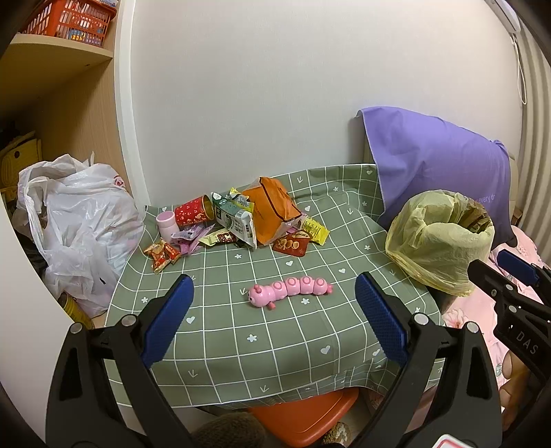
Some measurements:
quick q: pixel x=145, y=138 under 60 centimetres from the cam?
Yes

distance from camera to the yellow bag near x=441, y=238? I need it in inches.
10.8 inches or so.

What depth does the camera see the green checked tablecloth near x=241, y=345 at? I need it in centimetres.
Close to 26.3 centimetres.

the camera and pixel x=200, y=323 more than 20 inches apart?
No

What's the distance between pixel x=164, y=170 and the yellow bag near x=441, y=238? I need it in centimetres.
Around 62.3 centimetres.

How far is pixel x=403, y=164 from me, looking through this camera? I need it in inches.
Around 18.1 inches.

